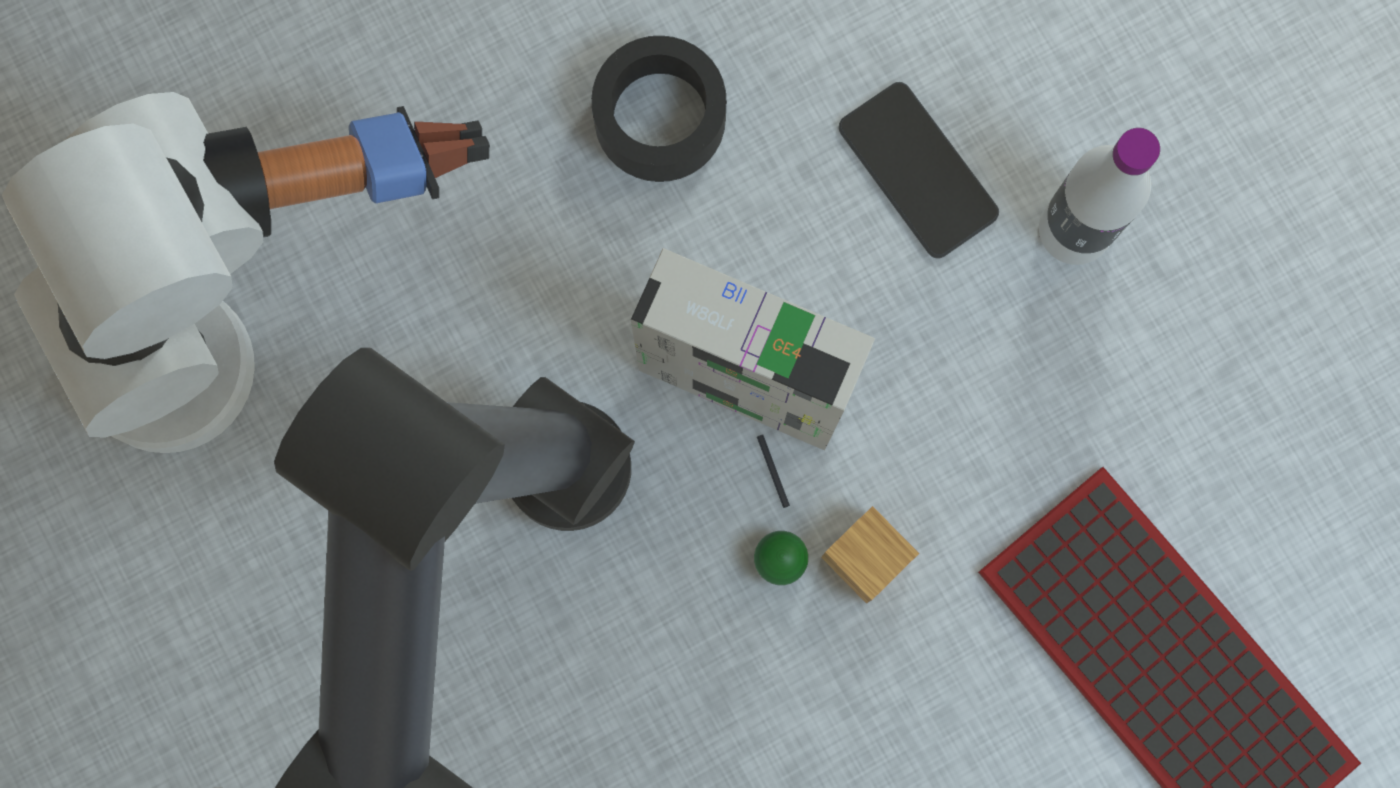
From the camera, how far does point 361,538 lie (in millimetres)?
952

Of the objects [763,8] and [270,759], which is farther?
[763,8]

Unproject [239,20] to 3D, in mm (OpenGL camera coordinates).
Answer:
(-381, 309, -1622)

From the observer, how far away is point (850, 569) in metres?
1.50

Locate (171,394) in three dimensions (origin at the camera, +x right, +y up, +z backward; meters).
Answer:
(-0.387, 0.000, -1.433)

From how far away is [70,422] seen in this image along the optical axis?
5.143 ft

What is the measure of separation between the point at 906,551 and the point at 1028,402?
17.0 centimetres

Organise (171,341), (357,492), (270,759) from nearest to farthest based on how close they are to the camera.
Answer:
(357,492)
(171,341)
(270,759)

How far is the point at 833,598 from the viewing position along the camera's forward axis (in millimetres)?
1546

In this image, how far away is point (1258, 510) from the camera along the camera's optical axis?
1.56 m

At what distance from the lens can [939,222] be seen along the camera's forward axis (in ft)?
5.21

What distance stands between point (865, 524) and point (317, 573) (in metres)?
0.43

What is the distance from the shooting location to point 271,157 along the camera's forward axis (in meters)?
1.41

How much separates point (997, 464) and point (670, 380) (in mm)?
270

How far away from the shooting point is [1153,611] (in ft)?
5.02

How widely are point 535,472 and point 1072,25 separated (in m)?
0.68

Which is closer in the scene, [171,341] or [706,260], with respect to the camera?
[171,341]

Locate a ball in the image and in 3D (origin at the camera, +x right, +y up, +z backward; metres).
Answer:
(781, 558), at (0.063, -0.127, -1.509)
